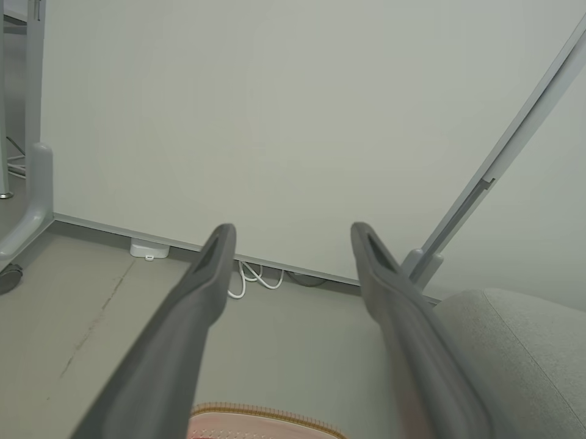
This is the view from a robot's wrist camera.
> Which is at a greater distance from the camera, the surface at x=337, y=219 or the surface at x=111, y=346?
the surface at x=337, y=219
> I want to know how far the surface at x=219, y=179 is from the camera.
around 27.0 inches
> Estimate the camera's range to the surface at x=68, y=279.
around 26.0 inches
